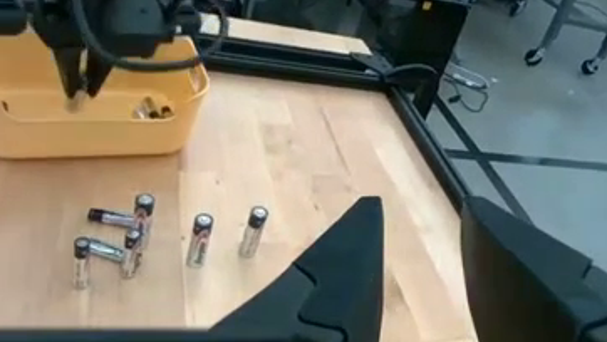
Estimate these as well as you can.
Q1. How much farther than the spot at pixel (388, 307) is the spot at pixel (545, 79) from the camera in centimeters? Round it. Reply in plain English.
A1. With the spot at pixel (388, 307) set to zero depth, the spot at pixel (545, 79) sits at 298 cm.

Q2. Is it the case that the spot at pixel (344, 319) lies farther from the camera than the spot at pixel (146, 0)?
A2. nope

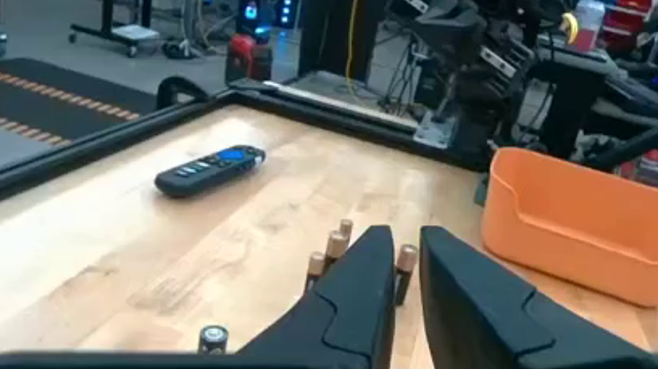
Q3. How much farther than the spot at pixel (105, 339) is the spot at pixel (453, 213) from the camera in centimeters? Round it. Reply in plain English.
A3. With the spot at pixel (105, 339) set to zero depth, the spot at pixel (453, 213) sits at 26 cm.

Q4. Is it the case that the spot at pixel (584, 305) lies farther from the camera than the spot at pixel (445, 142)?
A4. nope

